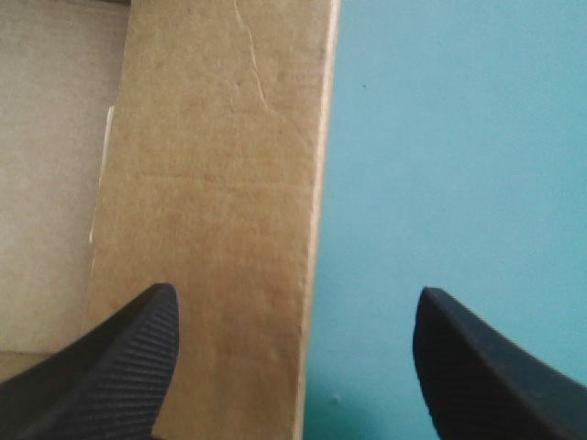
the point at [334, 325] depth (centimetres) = 23.8
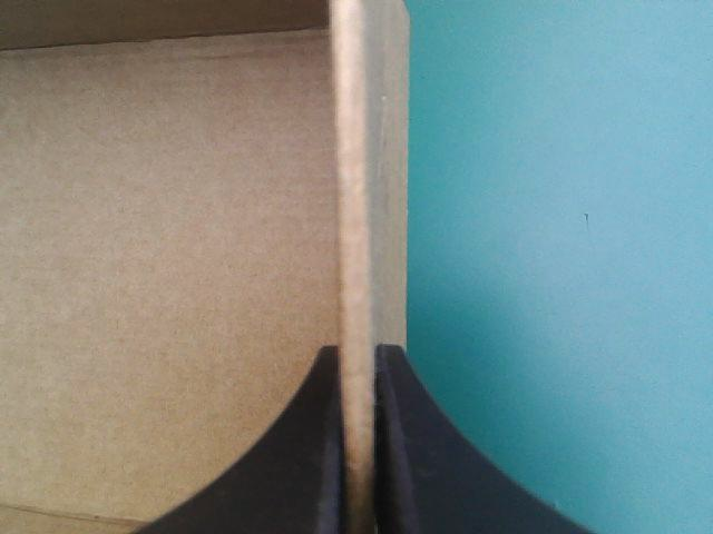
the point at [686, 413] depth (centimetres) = 29.8
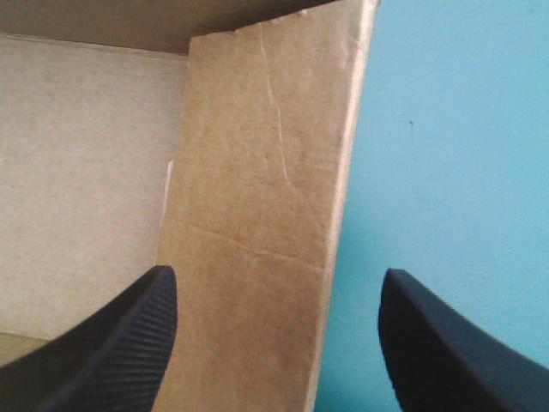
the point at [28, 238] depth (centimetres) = 25.0
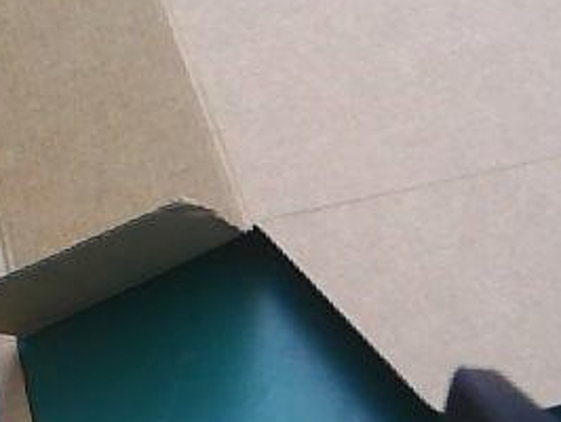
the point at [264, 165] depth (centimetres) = 39.7
